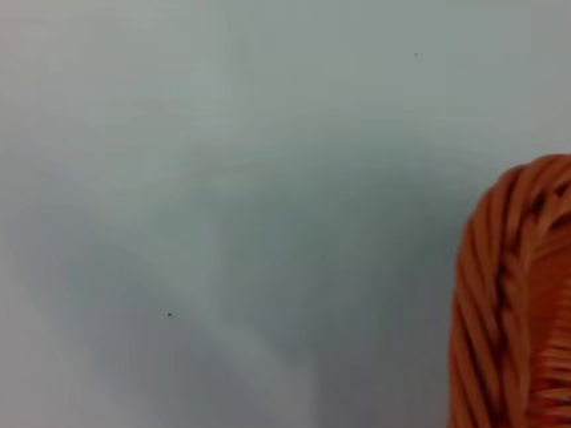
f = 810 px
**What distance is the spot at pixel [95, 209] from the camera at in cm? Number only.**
28.6

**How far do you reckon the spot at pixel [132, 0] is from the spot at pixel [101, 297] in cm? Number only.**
12.8

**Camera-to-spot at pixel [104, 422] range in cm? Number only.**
25.4

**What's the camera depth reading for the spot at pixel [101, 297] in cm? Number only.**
27.2

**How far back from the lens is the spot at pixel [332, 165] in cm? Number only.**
30.2

